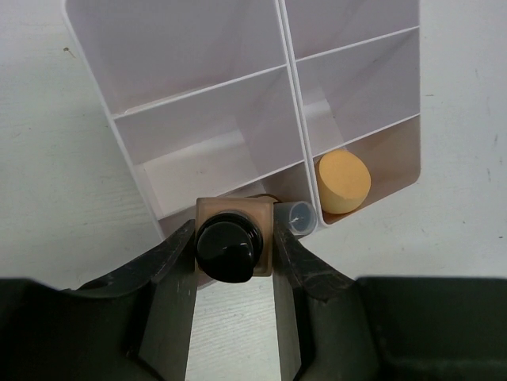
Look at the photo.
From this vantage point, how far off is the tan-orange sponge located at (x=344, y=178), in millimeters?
206 mm

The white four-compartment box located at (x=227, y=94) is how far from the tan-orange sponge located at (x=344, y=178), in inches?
3.7 in

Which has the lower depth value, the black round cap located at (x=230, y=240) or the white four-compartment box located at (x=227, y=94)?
the black round cap

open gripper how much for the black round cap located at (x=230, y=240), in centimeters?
2.5 cm

